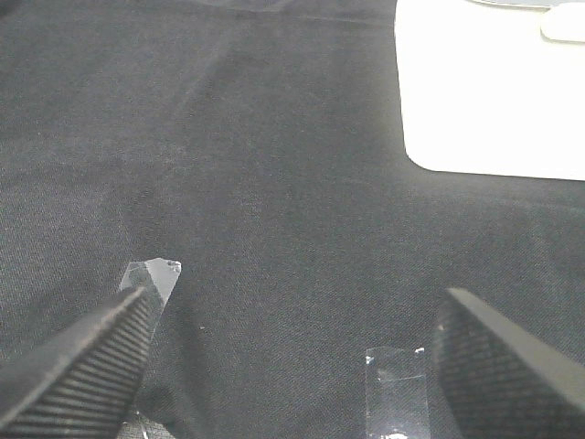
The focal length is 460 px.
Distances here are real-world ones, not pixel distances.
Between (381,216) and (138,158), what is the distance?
27.0 centimetres

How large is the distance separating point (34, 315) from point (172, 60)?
37.3cm

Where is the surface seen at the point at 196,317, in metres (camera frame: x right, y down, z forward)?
(-0.081, 0.096, 0.387)

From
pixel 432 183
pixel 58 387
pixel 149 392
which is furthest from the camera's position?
pixel 432 183

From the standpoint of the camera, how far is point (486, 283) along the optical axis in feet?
1.338

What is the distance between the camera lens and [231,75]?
600 mm

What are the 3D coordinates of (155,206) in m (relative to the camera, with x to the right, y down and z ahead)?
(-0.138, 0.003, 0.462)

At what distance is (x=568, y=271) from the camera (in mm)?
416

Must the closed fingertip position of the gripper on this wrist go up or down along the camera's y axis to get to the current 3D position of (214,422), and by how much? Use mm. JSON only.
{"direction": "down", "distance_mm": 128}

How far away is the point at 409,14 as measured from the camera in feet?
2.242

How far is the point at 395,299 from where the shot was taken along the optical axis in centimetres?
39.8

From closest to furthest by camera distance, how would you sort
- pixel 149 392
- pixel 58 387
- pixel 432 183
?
pixel 58 387, pixel 149 392, pixel 432 183

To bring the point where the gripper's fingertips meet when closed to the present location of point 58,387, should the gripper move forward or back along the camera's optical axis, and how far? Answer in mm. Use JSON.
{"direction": "back", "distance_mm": 41}

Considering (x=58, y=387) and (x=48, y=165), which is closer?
(x=58, y=387)

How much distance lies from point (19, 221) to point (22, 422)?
0.445 m

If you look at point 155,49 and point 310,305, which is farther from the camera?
point 155,49

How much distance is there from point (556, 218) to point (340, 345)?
255mm

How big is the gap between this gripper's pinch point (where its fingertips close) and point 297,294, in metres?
0.285

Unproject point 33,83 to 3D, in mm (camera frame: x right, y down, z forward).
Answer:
(-331, -153, 590)

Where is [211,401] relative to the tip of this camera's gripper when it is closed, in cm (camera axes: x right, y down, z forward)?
(-6.1, 11.7, 22.5)

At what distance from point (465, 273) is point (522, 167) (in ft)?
0.512

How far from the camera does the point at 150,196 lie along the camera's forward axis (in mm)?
471

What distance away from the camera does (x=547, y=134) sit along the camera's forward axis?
52.2 cm

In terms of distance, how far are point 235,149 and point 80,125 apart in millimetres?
187

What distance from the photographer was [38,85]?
58.7 centimetres

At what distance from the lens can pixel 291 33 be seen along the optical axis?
0.666 metres

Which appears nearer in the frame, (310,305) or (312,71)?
(310,305)
